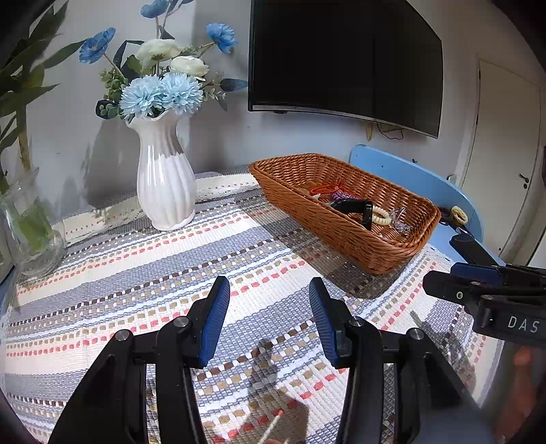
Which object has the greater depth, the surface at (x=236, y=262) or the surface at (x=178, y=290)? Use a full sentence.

From the camera's viewpoint, the farther of the surface at (x=236, y=262) and the surface at (x=178, y=290) is the surface at (x=236, y=262).

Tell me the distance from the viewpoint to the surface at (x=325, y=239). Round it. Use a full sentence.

The camera sees the surface at (x=325, y=239) at a depth of 27 centimetres.

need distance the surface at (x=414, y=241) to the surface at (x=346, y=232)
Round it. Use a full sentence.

A straight line from the surface at (x=414, y=241) to the surface at (x=346, y=232) would be 8 centimetres long.

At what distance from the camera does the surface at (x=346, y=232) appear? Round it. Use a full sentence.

Relative to the camera, the surface at (x=346, y=232) sits at a depth of 21 centimetres.

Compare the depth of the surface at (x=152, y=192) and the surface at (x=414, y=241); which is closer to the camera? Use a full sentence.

Measured from the camera, the closer of the surface at (x=152, y=192) and the surface at (x=414, y=241) is the surface at (x=414, y=241).

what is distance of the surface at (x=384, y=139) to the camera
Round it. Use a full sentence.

In camera coordinates, the surface at (x=384, y=139) has a depth of 67 centimetres.

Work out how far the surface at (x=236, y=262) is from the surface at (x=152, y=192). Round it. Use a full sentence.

A straight line from the surface at (x=236, y=262) to the surface at (x=152, y=192) would be 15 centimetres long.

